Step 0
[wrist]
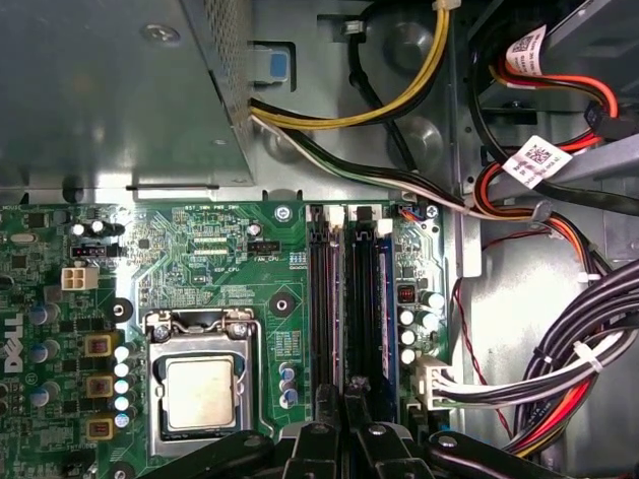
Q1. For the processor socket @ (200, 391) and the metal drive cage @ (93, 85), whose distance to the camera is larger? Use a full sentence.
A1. Of the pair the processor socket @ (200, 391) and the metal drive cage @ (93, 85), the one farther out is the processor socket.

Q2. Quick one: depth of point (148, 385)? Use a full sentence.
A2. The z-distance from the camera to point (148, 385) is 17.9 cm.

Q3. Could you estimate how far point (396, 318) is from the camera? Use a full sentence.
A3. The z-distance from the camera to point (396, 318) is 16.8 cm.

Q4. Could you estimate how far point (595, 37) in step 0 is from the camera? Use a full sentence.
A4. The distance from the camera to point (595, 37) in step 0 is 14.2 cm.

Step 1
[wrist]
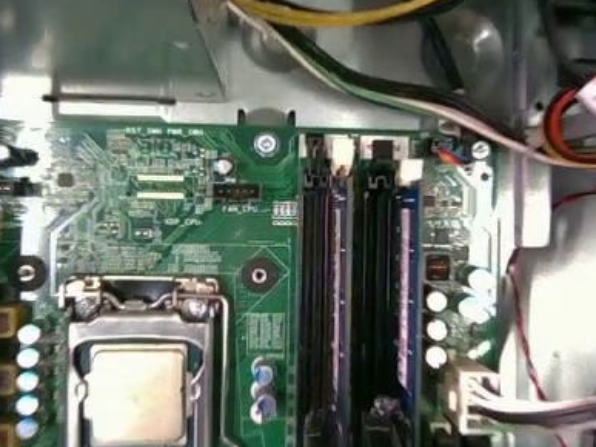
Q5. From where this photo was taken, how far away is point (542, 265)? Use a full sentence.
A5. The distance between the lens and point (542, 265) is 22.4 cm.

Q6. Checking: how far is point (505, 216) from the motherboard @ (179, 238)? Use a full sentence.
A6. The 3D distance between point (505, 216) and the motherboard @ (179, 238) comes to 11.5 cm.

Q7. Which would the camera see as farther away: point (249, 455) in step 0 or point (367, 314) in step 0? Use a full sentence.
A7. Looking at point (249, 455) in step 0 and point (367, 314) in step 0, the one further back is point (367, 314) in step 0.

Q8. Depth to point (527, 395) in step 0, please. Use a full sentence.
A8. The camera is separated from point (527, 395) in step 0 by 14.9 cm.

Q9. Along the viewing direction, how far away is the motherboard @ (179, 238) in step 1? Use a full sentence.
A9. From where the picture was taken, the motherboard @ (179, 238) in step 1 is about 20.3 cm away.

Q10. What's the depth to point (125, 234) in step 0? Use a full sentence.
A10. Relative to the camera, point (125, 234) in step 0 sits at a depth of 18.7 cm.

